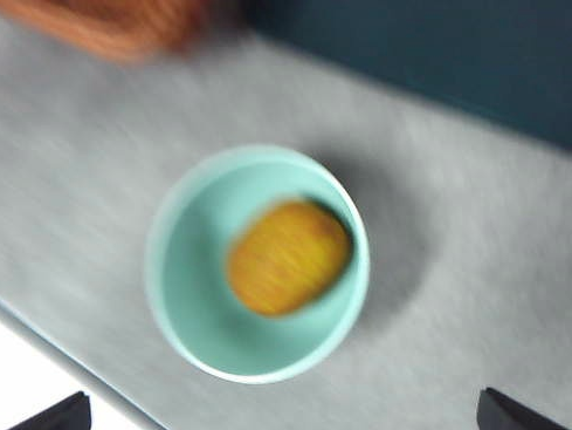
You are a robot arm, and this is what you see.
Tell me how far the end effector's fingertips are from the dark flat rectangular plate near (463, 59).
24.6 cm
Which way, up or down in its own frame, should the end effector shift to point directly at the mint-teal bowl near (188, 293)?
Down
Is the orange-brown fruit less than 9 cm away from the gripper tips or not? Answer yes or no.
No
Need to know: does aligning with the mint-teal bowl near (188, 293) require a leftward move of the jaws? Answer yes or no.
Yes
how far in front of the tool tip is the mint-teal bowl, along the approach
17.7 cm
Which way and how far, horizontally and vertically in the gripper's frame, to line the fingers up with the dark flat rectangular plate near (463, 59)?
Right by 9.8 cm / up by 8.0 cm
